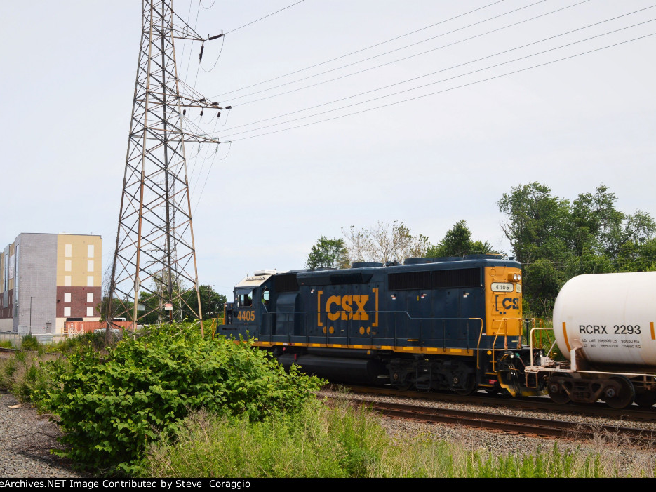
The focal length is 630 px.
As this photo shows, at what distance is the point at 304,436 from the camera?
8.75 m

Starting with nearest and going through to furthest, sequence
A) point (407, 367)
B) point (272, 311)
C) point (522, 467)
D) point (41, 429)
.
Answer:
1. point (522, 467)
2. point (41, 429)
3. point (407, 367)
4. point (272, 311)

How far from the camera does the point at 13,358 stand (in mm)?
22073

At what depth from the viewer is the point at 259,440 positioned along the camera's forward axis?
8438mm

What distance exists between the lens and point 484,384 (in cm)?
1742

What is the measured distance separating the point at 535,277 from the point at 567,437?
57.5 metres

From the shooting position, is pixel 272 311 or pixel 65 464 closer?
pixel 65 464

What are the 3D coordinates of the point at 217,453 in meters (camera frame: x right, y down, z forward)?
(-1.41, 2.65, 7.95)

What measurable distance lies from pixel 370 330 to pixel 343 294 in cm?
172

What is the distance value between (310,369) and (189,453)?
43.9 feet

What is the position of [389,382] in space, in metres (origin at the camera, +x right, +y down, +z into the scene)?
(2.00, 4.43, 20.37)

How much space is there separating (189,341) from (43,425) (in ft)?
16.6

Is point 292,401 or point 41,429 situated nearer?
point 292,401

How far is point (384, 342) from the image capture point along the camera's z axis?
63.8 feet

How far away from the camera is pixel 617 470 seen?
7.66 metres

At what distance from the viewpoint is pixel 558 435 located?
1165 cm

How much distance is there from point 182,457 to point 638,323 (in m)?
11.0

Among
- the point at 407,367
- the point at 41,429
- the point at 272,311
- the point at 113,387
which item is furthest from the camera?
the point at 272,311

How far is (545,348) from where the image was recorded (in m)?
19.8

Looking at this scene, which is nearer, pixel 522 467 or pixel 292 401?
pixel 522 467

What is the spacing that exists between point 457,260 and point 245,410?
413 inches

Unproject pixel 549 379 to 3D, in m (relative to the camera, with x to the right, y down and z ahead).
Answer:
(5.60, 3.37, 15.90)

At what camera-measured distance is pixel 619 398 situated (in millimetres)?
14793
